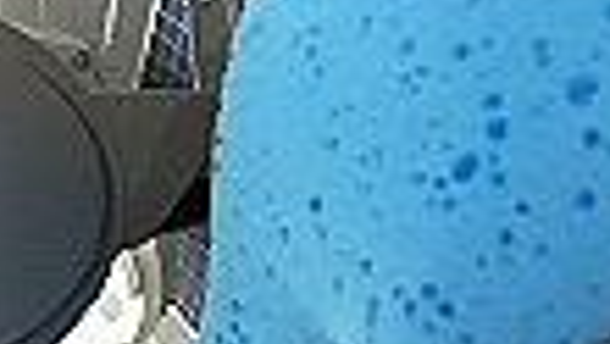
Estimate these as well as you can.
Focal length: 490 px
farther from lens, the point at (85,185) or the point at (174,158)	the point at (174,158)
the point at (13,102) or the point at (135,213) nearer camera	the point at (13,102)
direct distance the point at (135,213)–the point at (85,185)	0.06 m
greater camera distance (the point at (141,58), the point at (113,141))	the point at (141,58)
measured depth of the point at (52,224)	0.18 m
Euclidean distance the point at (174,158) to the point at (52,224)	0.08 m
